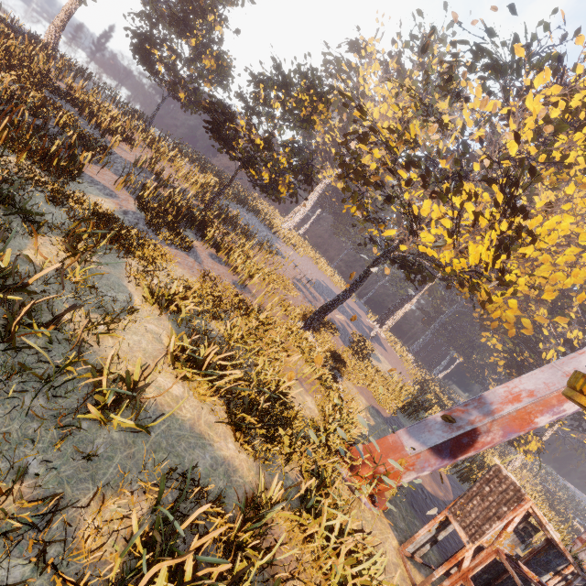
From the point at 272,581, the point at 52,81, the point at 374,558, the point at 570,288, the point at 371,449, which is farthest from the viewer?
the point at 570,288

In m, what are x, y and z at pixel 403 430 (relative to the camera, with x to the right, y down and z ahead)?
(4.13, 5.16, 10.98)

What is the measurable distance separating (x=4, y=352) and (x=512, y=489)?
39.1 ft

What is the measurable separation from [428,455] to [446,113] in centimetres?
1592

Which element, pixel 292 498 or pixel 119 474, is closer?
pixel 119 474

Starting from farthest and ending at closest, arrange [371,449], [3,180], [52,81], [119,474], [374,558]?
[52,81], [371,449], [3,180], [374,558], [119,474]

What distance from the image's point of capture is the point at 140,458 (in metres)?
5.17

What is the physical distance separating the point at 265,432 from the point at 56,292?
6282 millimetres

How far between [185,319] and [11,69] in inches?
719

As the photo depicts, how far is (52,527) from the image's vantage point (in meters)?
3.69

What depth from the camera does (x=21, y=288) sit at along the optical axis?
19.1 ft

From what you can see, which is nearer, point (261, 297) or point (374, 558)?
point (374, 558)

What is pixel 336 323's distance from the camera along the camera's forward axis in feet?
86.1

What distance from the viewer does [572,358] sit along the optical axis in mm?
10180

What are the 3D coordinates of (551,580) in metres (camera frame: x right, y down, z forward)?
(9.65, 10.71, 10.93)

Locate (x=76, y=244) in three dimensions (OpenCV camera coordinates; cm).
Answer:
(-588, -133, 796)

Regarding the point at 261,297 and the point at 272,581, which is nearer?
the point at 272,581

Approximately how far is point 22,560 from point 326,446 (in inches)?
347

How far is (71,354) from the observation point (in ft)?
18.7

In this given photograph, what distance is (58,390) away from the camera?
4926 millimetres

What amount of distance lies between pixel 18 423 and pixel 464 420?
38.9ft

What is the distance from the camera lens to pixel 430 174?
12930 millimetres

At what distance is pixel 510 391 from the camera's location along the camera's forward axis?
10.3m
